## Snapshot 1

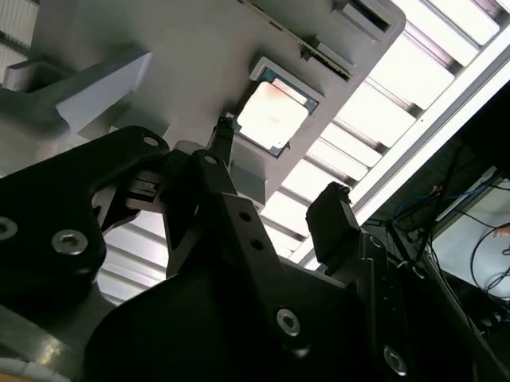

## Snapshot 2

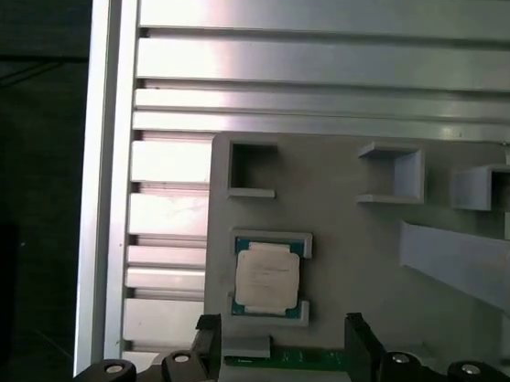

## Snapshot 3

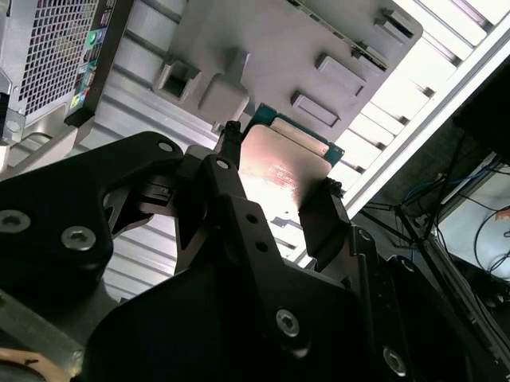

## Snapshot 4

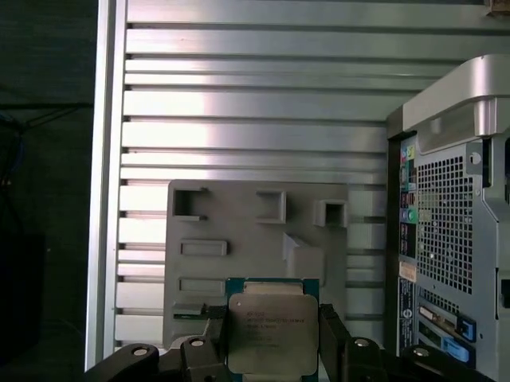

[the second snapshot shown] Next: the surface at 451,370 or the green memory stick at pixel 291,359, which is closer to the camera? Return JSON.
{"estimate": "surface at 451,370"}

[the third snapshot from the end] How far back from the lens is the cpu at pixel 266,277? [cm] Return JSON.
{"estimate_cm": 25.1}

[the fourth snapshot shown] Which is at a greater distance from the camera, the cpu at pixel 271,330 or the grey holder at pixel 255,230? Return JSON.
{"estimate": "grey holder"}

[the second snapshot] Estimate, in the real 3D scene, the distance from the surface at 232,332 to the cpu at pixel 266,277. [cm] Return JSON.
{"estimate_cm": 5.1}

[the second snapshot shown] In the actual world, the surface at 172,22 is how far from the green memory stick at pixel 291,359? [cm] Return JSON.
{"estimate_cm": 26.2}

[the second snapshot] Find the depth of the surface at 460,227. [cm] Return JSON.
{"estimate_cm": 26.3}

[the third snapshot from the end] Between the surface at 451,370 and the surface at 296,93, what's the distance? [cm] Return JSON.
{"estimate_cm": 21.4}

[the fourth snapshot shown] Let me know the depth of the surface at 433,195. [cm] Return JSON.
{"estimate_cm": 29.8}

